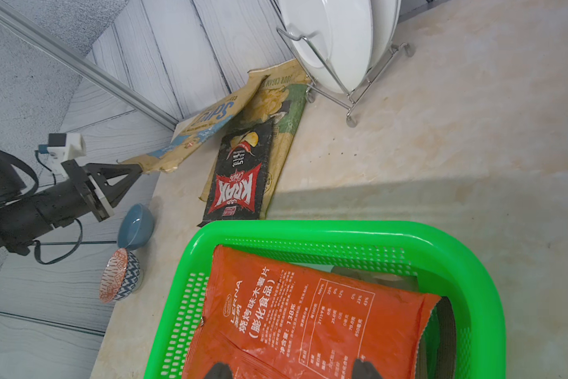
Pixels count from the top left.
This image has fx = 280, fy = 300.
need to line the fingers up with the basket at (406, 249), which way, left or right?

right

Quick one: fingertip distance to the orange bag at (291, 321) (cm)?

17.3

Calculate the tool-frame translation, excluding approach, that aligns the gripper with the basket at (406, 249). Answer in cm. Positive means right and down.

9.0, 3.9

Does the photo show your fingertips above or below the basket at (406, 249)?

below

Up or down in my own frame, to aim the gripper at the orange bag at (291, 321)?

down

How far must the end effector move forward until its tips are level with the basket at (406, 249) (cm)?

12.4

